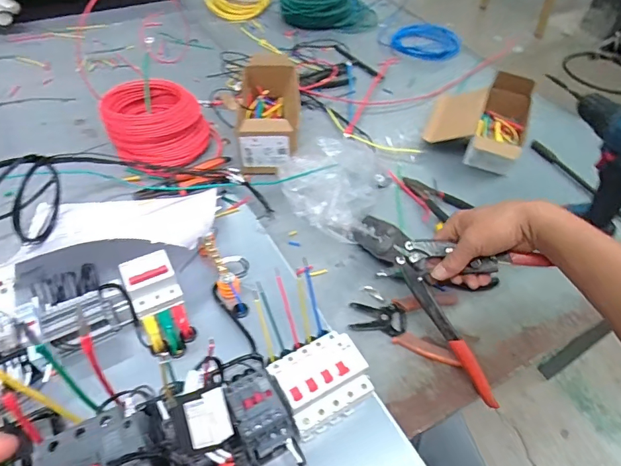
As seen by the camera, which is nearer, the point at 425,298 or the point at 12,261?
the point at 425,298

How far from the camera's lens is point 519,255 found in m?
0.489

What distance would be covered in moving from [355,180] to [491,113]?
367 millimetres

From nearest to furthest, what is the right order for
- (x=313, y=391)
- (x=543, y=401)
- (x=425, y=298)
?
(x=313, y=391) → (x=425, y=298) → (x=543, y=401)

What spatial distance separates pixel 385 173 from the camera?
748 millimetres

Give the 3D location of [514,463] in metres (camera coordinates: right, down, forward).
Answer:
(0.491, 0.555, 1.020)

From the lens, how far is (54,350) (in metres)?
0.469

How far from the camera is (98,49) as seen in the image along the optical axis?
1002mm

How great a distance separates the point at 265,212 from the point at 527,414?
0.925 metres

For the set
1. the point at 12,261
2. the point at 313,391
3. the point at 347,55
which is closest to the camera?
the point at 313,391

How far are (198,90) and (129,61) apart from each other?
0.601ft

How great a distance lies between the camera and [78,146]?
78.2 cm

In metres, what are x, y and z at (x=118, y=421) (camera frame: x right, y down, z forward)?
(-0.161, 0.159, 0.357)

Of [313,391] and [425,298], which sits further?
[425,298]

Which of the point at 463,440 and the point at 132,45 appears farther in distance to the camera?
the point at 132,45

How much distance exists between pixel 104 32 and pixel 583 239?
3.662 ft

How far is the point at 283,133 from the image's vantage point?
695 mm

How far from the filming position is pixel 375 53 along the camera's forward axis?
1085 millimetres

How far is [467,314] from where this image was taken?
58.4cm

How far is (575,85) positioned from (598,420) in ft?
6.557

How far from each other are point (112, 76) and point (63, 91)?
0.383 feet

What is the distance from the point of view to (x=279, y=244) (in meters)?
0.637

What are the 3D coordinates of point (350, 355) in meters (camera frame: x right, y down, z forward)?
(0.042, 0.130, 0.448)
